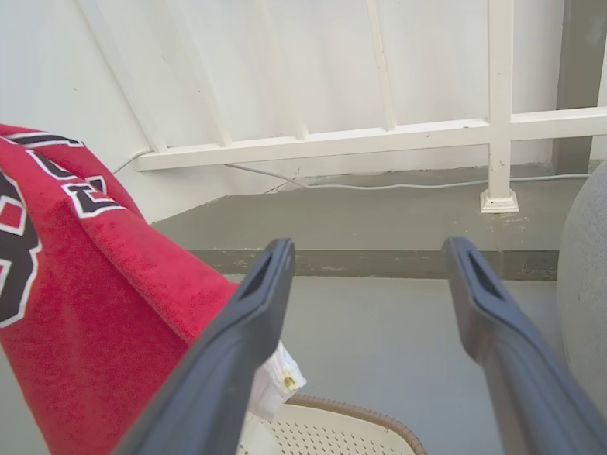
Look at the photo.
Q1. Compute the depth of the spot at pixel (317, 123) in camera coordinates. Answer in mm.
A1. 1036 mm.

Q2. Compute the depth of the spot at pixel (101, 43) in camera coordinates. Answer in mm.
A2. 840 mm.

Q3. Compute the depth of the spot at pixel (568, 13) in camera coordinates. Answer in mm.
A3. 643 mm.

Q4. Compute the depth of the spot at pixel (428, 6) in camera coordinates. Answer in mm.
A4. 778 mm.

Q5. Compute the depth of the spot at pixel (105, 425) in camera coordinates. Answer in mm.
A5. 233 mm.

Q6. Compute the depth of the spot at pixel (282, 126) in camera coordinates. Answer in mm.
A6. 1091 mm.

